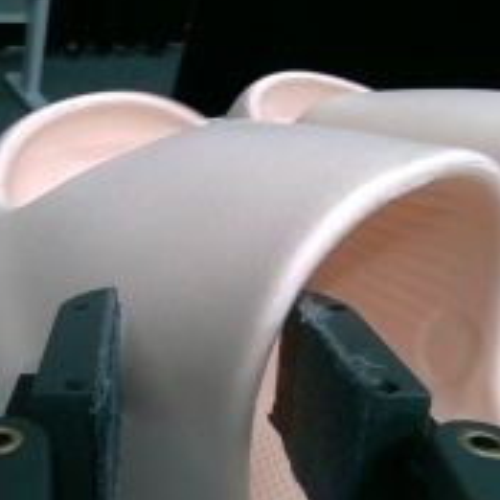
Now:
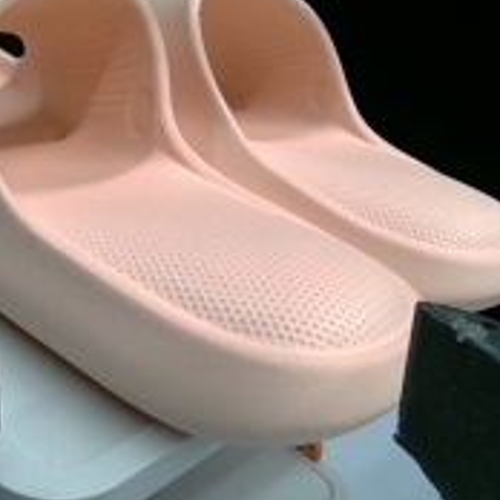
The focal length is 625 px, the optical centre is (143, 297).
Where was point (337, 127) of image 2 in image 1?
out of view
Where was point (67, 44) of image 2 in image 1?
hidden
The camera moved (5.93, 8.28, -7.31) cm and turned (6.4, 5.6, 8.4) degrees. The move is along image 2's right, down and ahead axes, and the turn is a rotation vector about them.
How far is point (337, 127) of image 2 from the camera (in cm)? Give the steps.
Match in image 1: out of view, so can't triangulate
Depth ≈ 28.0 cm
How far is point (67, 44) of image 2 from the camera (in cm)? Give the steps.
Match in image 1: hidden, so can't triangulate
Depth ≈ 24.1 cm
